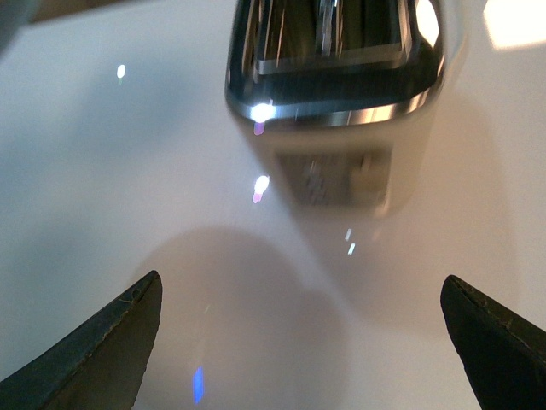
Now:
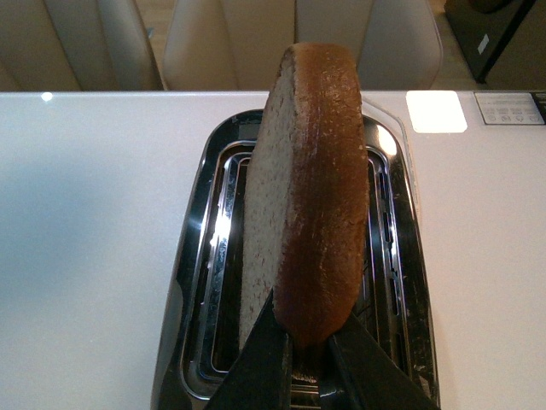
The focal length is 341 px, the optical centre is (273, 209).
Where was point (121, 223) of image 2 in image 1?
[196, 105]
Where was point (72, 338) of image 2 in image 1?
[167, 183]
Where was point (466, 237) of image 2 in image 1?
[504, 76]
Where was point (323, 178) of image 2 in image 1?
out of view
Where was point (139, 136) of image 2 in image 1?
[204, 43]
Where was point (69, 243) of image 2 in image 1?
[158, 123]
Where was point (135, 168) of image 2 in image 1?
[203, 66]
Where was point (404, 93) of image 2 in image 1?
out of view
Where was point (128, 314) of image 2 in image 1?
[207, 164]
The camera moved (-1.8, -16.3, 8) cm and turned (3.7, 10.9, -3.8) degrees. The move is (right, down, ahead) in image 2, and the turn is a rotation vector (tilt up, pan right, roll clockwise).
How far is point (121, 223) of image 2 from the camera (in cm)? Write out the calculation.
Match in image 1: (196, 105)
Lens distortion: small
Without the rotation = (196, 105) rotated by (-3.7, -10.9, 3.8) degrees = (133, 116)
Shift in y = 116 - 223 = -107 px
Pixels from centre = 116 - 209 = -93 px
Depth = (focal length * move down - pixels from centre * move ahead) / shift = (341 * (-16.3) - (-93) * 8) / (-107) = (-5558.3 - (-744)) / (-107) = -4814.3 / (-107) = 45.0 cm
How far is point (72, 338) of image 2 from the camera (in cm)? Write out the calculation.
Match in image 1: (167, 183)
Lens distortion: small
Without the rotation = (167, 183) rotated by (-3.7, -10.9, 3.8) degrees = (92, 194)
Shift in y = 194 - 338 = -144 px
Pixels from centre = 194 - 209 = -15 px
Depth = (focal length * move down - pixels from centre * move ahead) / shift = (341 * (-16.3) - (-15) * 8) / (-144) = (-5558.3 - (-120)) / (-144) = -5438.3 / (-144) = 37.8 cm
